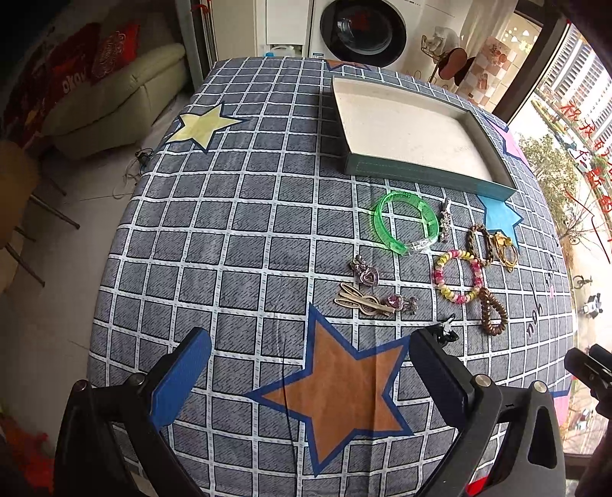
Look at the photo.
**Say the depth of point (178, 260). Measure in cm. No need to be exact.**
21

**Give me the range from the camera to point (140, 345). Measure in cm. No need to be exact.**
18

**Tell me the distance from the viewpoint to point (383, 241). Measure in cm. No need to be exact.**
23

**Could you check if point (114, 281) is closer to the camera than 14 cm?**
no

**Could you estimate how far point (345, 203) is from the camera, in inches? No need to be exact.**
10

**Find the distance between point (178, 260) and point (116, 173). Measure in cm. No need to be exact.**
122

